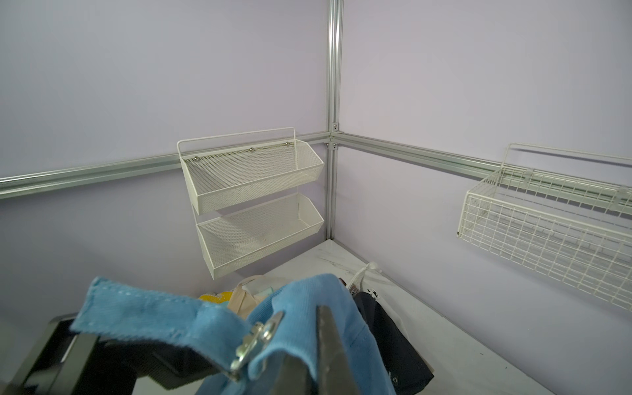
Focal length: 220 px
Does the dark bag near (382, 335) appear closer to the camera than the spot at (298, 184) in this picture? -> Yes
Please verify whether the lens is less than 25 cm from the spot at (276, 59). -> No
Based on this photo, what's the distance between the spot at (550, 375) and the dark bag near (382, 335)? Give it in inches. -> About 14 in
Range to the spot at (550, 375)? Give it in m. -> About 0.45 m
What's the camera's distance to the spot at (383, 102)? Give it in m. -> About 0.61 m
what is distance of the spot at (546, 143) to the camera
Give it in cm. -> About 37 cm
